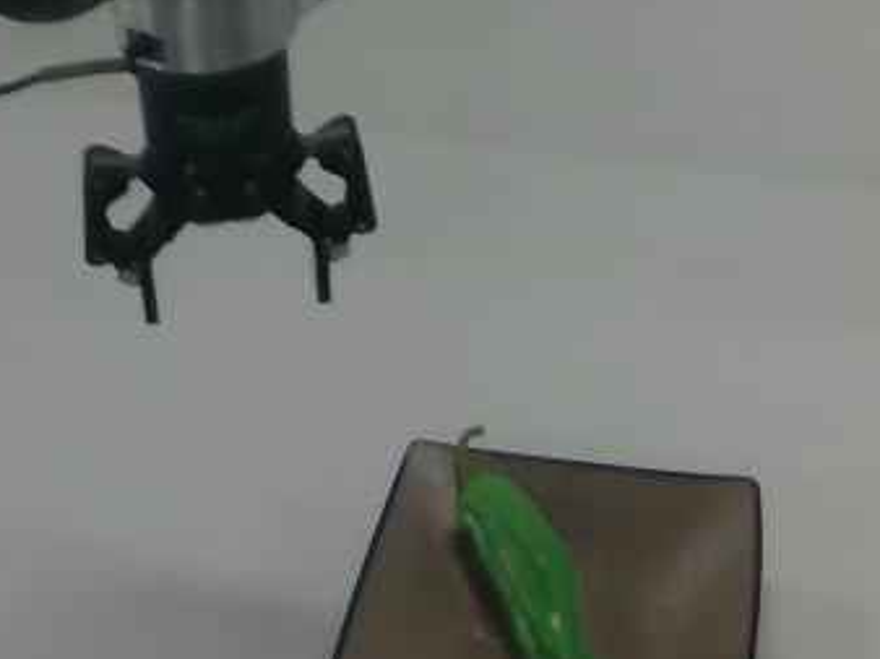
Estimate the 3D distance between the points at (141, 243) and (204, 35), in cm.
14.4
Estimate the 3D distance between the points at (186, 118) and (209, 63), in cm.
3.8
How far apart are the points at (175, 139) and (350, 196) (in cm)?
10.4
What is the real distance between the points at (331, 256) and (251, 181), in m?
0.07
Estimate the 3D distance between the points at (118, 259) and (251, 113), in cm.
12.4
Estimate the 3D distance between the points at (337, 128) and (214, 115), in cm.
8.4
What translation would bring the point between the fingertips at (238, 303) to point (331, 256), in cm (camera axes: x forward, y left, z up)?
-2.0, -5.0, 2.6
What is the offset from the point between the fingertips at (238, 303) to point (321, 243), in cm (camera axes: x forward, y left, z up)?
-3.2, -4.4, 3.3
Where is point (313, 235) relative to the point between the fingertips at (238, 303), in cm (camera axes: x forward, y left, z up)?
-3.6, -4.0, 3.8
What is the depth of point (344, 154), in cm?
79.0
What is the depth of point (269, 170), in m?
0.79
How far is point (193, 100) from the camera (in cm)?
73.8
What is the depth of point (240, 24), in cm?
71.1
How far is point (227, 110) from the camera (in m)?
0.74
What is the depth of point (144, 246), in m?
0.81
